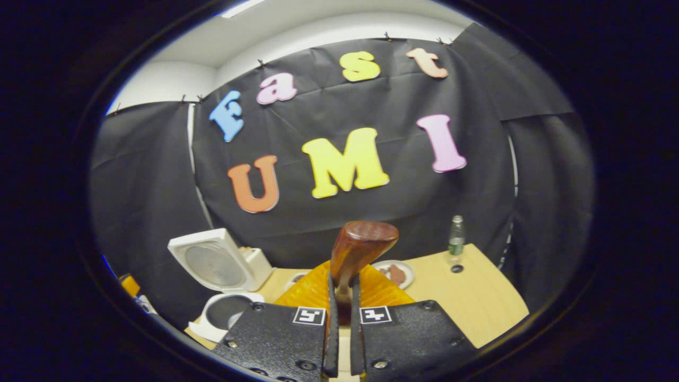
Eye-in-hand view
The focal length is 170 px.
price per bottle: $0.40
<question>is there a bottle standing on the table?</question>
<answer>yes, there is</answer>
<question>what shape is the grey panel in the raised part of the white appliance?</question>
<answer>it looks round.</answer>
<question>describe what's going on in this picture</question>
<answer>a black gripper is holding something with a dark reddish-brown wooden end over a light wood table. there's a white appliance on the left and a bottle on the right. behind it all, big colorful letters spelling "fast umi" hang on a black cloth backdrop.</answer>
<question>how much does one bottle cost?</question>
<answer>$0.40</answer>
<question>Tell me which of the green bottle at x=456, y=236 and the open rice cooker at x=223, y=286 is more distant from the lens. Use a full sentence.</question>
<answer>Of the green bottle at x=456, y=236 and the open rice cooker at x=223, y=286, the more distant from the viewpoint is the green bottle.</answer>
